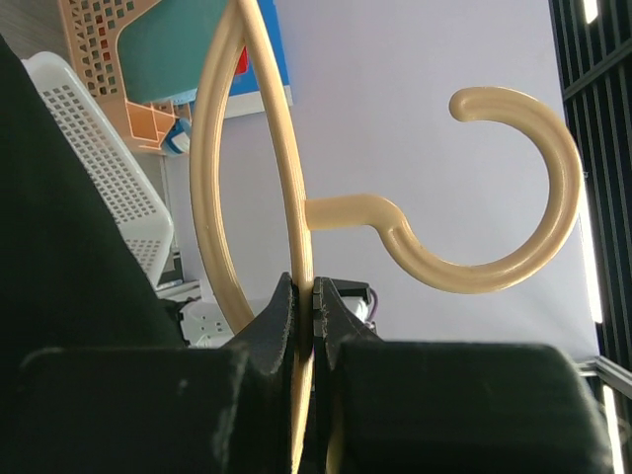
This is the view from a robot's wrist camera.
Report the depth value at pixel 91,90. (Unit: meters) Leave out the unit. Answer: 0.673
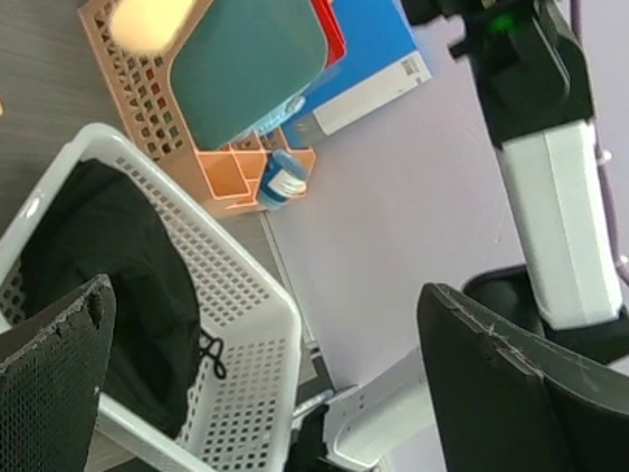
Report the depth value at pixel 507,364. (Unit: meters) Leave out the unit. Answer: 0.096
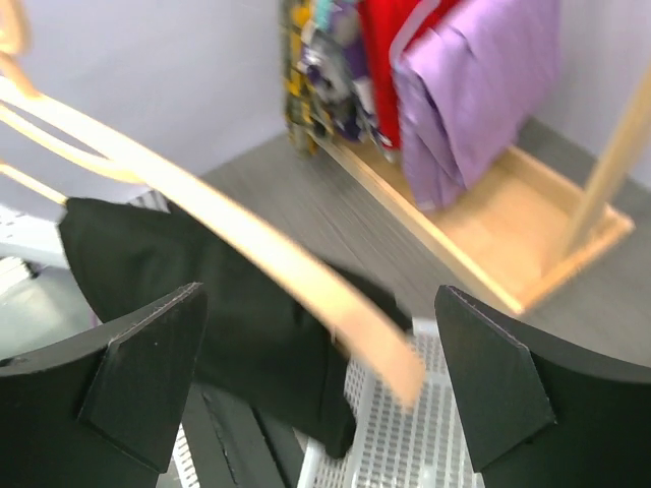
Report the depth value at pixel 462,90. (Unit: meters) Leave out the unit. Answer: 0.464
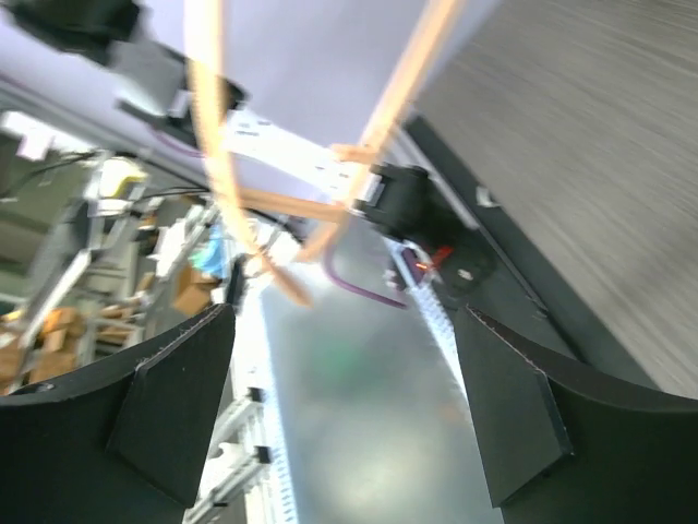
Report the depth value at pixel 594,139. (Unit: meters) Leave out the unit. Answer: 0.482
